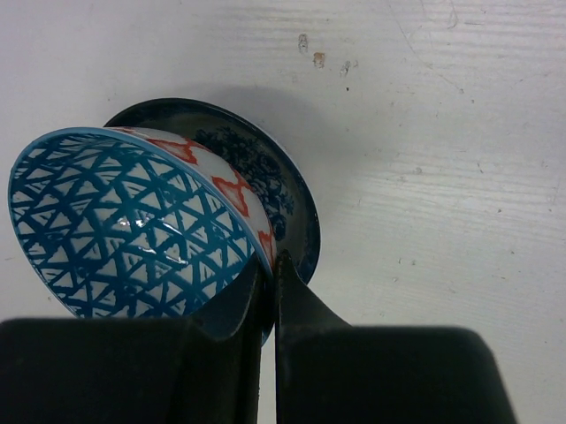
depth to the dark blue bowl at [265, 168]: 0.18 m.
deeper of the point at [478, 121] and the point at [265, 394]: The point at [265, 394].
real distance the teal bowl at [133, 230] to the point at [265, 165]: 0.08 m.
